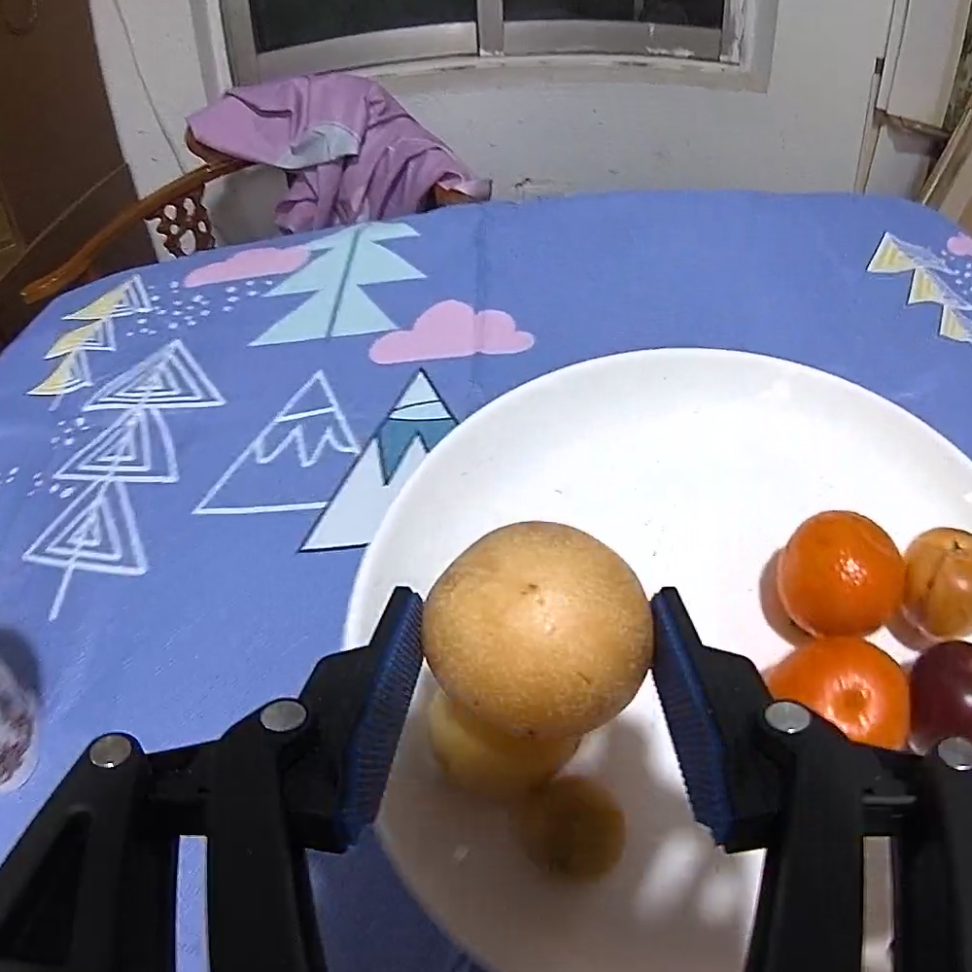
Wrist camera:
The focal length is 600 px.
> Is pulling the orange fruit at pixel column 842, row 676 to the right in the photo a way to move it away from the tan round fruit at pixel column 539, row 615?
Yes
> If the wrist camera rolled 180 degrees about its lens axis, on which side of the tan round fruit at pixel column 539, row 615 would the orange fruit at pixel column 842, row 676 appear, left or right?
Left
